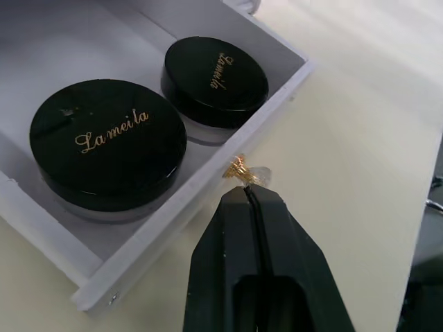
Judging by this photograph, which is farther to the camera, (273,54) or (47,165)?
(273,54)

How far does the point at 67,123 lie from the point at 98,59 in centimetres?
7.4

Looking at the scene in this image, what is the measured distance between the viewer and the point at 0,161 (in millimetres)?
114

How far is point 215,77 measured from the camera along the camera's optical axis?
129 millimetres

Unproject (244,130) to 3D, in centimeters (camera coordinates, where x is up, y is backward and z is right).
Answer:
(1.4, -10.6, 0.9)

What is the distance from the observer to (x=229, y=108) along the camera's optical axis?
0.397ft

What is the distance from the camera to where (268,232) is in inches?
2.58

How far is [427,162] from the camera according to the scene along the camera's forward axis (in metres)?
0.20

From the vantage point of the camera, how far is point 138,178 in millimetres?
91

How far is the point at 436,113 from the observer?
24.4cm

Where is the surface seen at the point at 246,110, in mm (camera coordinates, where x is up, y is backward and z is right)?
(25, -123, 11)

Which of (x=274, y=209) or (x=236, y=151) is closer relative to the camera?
(x=274, y=209)

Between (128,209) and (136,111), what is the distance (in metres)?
0.04

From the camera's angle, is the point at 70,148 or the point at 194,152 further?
the point at 194,152

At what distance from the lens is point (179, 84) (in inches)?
4.81

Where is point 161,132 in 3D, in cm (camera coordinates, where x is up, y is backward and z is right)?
(1.3, -10.4, -2.3)

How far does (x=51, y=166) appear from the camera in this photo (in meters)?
0.09

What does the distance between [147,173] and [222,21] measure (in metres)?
0.11

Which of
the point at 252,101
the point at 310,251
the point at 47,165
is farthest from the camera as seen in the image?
the point at 252,101

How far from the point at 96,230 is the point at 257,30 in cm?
12.6

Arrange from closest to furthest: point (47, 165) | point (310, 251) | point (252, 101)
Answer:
point (310, 251) → point (47, 165) → point (252, 101)

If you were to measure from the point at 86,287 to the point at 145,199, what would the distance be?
0.114 feet

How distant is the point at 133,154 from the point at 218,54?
0.237 feet
